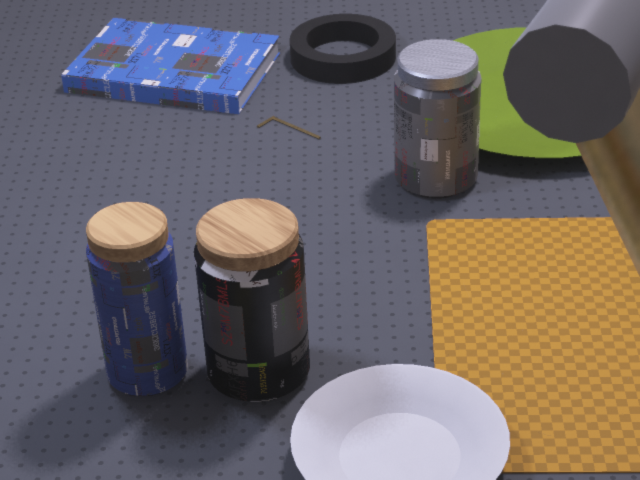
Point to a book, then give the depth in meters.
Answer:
(172, 65), 1.392 meters

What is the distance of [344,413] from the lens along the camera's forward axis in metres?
0.98

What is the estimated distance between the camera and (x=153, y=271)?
950mm

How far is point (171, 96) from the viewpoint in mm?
1360

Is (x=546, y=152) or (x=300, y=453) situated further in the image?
(x=546, y=152)

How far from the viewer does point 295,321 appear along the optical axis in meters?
0.97

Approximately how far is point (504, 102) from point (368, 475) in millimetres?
523

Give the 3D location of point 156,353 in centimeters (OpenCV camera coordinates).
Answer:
(-11.9, 8.2, 99.0)

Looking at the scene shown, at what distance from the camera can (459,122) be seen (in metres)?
1.17

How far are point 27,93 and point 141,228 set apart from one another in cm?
50.2

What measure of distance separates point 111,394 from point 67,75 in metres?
0.47

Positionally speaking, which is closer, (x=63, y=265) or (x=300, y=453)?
(x=300, y=453)

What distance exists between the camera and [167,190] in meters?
1.24

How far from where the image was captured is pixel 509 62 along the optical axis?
2.205 ft

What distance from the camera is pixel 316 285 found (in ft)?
3.67

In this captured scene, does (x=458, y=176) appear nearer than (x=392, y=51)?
Yes

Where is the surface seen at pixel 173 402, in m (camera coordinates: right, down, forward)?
(-0.108, 0.120, 1.011)

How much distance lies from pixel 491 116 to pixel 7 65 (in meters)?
0.52
